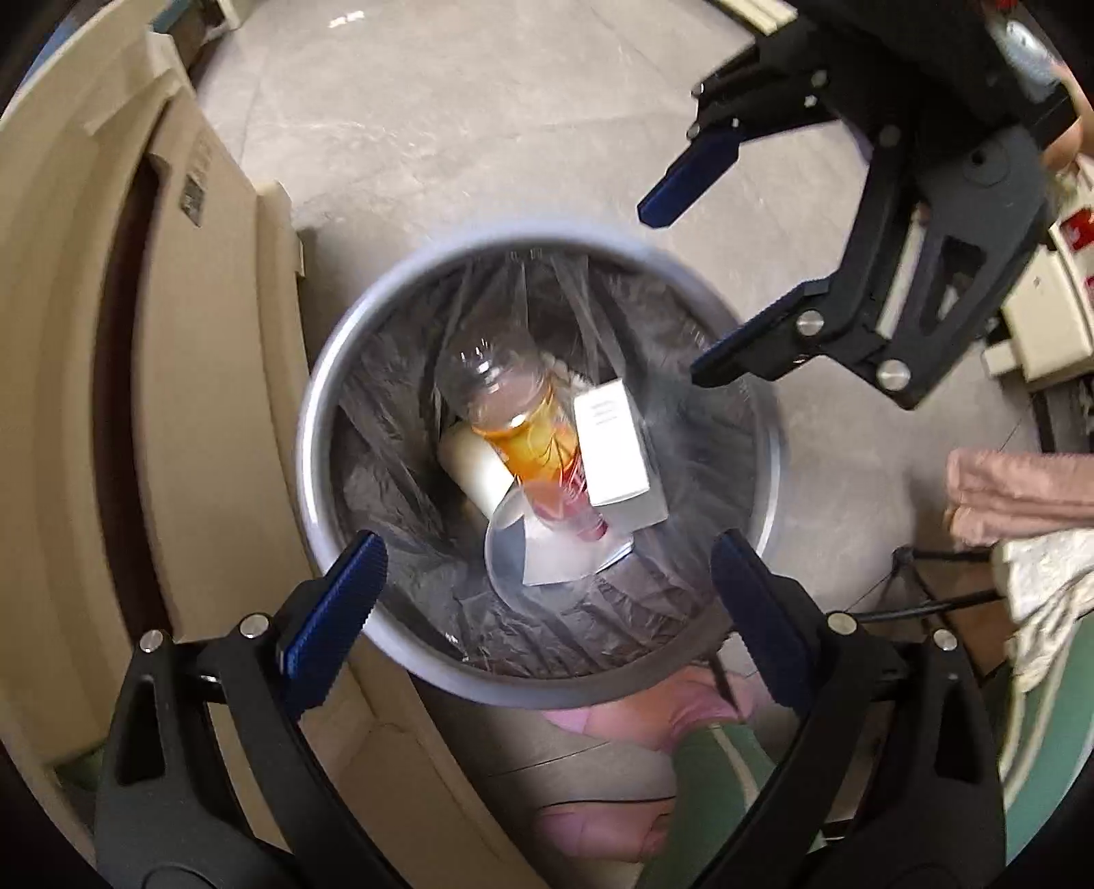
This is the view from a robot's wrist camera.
The physical width of the white printed box near (612, 451) comes out to 4.5 cm.
From the orange label near (519, 425) to the white printed box near (612, 451) it is 6.6 cm.
The length of the white printed box near (612, 451) is about 10.7 cm.
When the white printed box near (612, 451) and the grey-rimmed trash bin near (307, 437) are compared by camera distance, the farther is the white printed box.
